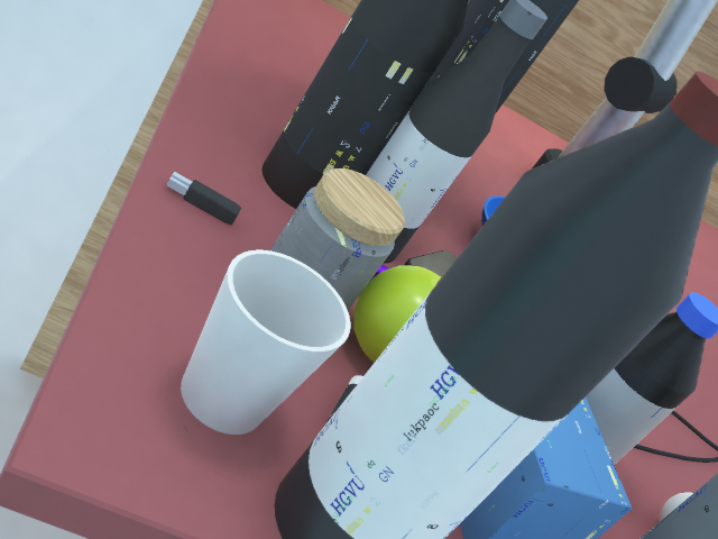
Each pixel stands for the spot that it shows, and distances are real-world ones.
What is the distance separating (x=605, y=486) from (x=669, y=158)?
252 mm

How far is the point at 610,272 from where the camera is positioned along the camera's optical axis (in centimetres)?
38.0

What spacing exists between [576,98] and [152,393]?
2.786ft

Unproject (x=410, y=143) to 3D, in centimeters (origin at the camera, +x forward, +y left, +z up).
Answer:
(71.4, -3.9, 9.6)

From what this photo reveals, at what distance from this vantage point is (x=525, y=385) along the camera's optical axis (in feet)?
1.352

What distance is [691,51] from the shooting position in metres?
1.182

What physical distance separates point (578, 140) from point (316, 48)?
31.0cm

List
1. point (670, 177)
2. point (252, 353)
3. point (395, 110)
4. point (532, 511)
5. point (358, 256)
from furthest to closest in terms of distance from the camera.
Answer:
point (395, 110)
point (358, 256)
point (532, 511)
point (252, 353)
point (670, 177)

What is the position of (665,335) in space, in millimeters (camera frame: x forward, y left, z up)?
(624, -204, -44)

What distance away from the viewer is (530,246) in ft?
1.288

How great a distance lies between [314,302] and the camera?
0.550m

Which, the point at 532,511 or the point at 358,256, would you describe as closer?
the point at 532,511

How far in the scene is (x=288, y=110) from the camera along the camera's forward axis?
888 mm

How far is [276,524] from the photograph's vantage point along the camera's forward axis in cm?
51.1

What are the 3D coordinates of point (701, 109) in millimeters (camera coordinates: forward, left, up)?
(370, -135, 63)

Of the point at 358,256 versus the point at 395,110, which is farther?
the point at 395,110

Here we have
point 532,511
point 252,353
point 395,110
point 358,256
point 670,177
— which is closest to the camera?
point 670,177

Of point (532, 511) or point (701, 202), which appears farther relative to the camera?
point (532, 511)

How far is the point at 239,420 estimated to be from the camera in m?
0.532

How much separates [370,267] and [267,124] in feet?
0.888

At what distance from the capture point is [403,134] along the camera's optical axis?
72.0 cm

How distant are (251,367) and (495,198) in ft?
1.526

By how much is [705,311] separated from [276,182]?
0.342m
